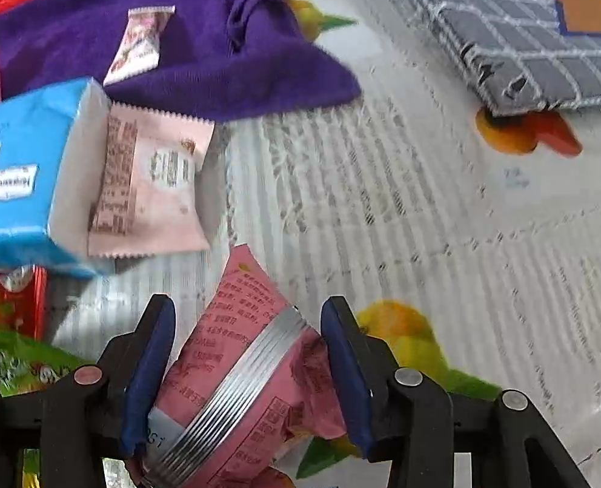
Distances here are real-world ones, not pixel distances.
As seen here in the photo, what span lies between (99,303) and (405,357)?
13.7 cm

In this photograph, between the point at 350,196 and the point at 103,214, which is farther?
the point at 350,196

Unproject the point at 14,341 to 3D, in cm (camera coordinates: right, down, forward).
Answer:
(-9.6, 3.7, 9.7)

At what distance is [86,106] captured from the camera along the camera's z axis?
0.453 ft

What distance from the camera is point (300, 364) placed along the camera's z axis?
0.096 metres

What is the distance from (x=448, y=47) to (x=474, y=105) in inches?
1.92

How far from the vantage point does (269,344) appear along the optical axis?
0.095 meters

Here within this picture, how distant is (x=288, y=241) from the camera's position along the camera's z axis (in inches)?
6.54

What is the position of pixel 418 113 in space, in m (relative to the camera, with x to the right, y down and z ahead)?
(0.069, -0.071, 0.194)

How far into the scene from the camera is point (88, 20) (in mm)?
261

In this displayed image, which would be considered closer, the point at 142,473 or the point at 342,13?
the point at 142,473

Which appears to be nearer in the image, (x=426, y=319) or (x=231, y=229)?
(x=426, y=319)

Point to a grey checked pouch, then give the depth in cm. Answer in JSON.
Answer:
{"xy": [520, 4], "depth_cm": 22.5}

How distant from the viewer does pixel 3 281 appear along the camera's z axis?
126mm

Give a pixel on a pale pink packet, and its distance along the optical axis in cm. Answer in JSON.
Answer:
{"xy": [150, 186], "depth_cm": 15.2}

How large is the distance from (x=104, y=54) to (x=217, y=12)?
9.4 cm

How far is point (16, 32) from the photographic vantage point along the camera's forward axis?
0.263 m

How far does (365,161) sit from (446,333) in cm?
9.1

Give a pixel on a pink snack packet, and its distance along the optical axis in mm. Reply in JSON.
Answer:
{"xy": [235, 404], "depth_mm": 83}

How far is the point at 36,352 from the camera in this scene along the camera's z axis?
10.2 cm
